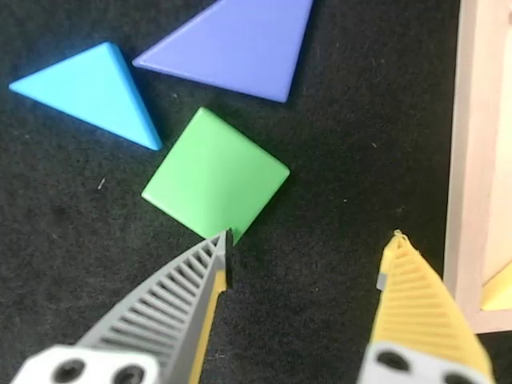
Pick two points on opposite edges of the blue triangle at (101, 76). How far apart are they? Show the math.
True size ~ 2.5 cm
Edges: (83, 120), (115, 44)
Apparent size = sqrt((115 - 83)**2 + (120 - 44)**2) = 82 px
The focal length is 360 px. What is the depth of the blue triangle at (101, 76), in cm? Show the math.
Distance = focal length * true size / apparent size = 360 * 2.5 / 82 = 11.0 cm
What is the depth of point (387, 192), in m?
0.126
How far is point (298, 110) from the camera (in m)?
0.118
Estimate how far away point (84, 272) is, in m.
0.136
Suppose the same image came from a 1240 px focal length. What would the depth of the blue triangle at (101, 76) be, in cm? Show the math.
Distance = focal length * true size / apparent size = 1240 * 2.5 / 82 = 37.8 cm
